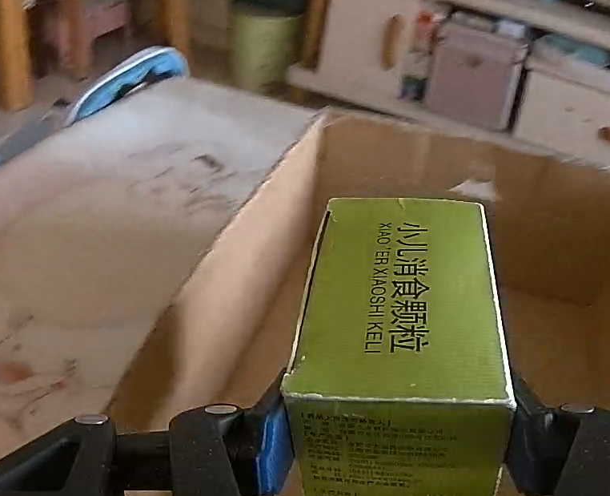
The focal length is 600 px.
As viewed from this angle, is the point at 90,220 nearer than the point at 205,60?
Yes

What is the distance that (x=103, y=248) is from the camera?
0.397 metres

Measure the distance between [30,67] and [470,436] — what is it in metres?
1.939

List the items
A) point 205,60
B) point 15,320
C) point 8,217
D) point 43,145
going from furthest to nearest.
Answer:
point 205,60
point 43,145
point 8,217
point 15,320

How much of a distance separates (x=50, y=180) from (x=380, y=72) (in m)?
1.138

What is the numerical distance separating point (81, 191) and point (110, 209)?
3.7cm

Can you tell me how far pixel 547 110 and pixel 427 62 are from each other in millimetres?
314

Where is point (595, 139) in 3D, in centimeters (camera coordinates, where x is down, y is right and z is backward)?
(-24.6, 64.5, -120.2)

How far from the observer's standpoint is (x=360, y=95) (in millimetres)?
1507

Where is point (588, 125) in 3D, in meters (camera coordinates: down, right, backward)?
(-0.276, 0.626, -1.197)

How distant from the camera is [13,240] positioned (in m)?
0.393

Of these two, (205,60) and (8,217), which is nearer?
(8,217)

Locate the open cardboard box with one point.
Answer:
(600, 243)

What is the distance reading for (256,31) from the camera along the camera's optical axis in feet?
5.300

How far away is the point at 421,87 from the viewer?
140.4cm

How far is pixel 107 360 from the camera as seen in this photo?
321 mm

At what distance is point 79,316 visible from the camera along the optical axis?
34.6 centimetres

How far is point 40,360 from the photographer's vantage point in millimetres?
316
